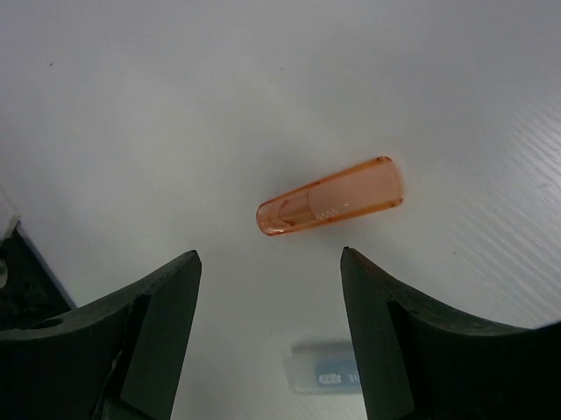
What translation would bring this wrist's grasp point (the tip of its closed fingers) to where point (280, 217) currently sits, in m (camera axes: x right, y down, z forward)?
(0.004, -0.016, 0.051)

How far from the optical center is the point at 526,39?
15.7 cm

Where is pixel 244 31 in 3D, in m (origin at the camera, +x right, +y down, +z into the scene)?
(-0.024, -0.112, 0.213)

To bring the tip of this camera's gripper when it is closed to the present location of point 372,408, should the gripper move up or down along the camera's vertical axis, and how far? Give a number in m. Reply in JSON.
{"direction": "down", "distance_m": 0.038}

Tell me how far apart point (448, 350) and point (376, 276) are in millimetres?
55

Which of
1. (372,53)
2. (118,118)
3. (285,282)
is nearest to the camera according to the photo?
(372,53)

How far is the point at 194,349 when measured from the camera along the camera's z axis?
0.769 ft

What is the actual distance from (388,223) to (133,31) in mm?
222

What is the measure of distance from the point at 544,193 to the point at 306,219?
113mm

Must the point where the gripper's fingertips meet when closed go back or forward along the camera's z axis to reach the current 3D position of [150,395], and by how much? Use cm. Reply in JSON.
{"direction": "back", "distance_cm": 5.7}

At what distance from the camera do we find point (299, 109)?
20.1cm

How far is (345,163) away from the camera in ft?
0.63

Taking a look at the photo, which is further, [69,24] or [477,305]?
[69,24]

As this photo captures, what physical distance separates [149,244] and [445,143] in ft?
0.66

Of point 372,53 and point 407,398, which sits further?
point 372,53

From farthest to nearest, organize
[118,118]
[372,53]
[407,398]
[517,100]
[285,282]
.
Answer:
[118,118], [285,282], [372,53], [517,100], [407,398]

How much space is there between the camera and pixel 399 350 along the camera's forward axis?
3.03 inches

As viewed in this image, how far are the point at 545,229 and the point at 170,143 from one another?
0.721 feet

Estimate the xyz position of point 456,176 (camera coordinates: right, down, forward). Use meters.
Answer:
(0.086, -0.018, 0.170)

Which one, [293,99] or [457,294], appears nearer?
[457,294]

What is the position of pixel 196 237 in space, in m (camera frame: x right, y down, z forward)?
(-0.057, 0.017, 0.231)

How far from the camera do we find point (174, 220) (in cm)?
23.7

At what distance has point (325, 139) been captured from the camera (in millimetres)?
195

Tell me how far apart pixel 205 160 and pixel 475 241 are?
16.3cm

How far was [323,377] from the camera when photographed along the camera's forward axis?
19.3 cm

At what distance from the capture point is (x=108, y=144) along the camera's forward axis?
25.9 centimetres

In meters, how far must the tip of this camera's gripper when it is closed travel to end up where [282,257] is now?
0.06
